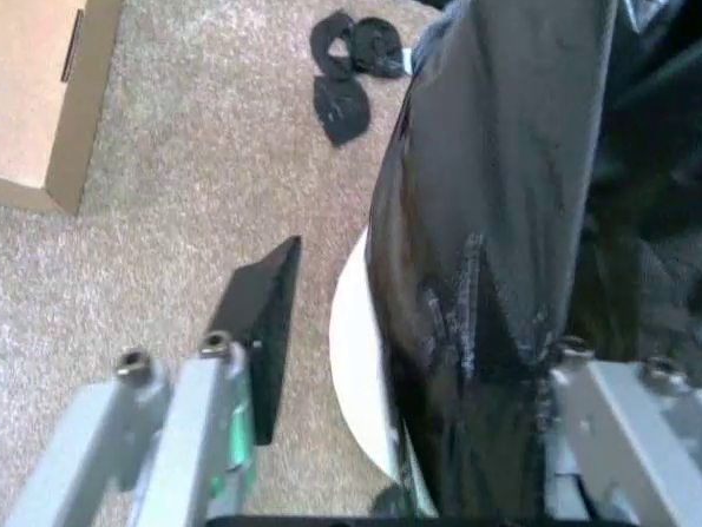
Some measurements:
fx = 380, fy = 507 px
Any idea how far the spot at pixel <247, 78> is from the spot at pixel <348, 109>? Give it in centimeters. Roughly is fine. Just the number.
11
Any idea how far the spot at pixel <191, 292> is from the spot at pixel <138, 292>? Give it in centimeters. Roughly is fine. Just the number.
4
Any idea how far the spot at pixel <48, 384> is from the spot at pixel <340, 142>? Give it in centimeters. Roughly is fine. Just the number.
30
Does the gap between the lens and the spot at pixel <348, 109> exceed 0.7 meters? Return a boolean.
false
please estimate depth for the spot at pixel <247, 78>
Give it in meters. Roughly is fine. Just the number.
0.38
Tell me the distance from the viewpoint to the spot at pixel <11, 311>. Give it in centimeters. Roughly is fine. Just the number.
30
